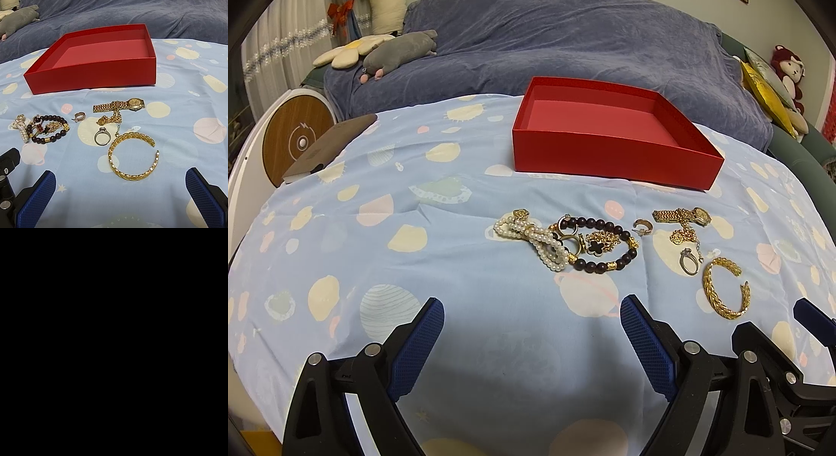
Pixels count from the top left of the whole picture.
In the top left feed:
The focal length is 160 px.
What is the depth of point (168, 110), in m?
0.22
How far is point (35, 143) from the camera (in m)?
0.20
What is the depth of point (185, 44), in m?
0.39
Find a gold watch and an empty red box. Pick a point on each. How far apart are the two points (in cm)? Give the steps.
Gold watch: at (119, 105), depth ≈ 23.1 cm
Empty red box: at (92, 76), depth ≈ 25.3 cm
Offset in the image plane ≈ 6.6 cm
Depth offset = 25.3 − 23.1 = 2.2 cm
Total distance = √(offset in the image plane² + depth offset²) = √(6.6² + 2.2²) = 7.0 cm
